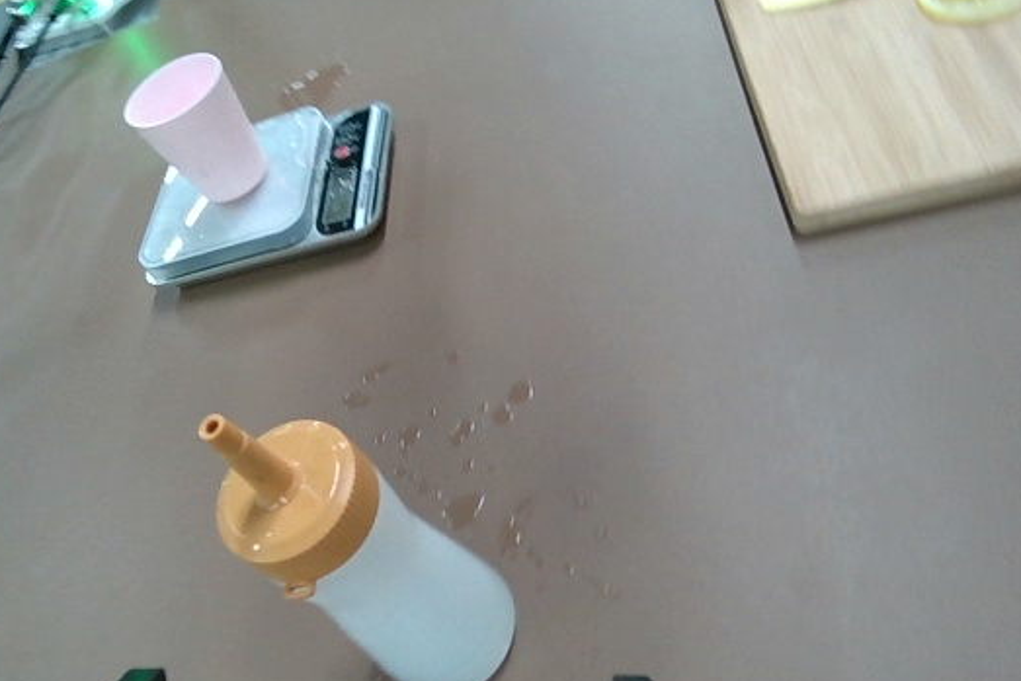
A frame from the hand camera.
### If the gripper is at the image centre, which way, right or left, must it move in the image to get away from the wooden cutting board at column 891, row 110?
Left

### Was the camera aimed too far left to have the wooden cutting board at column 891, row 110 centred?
Yes

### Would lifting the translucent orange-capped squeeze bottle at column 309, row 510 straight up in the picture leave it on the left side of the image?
Yes

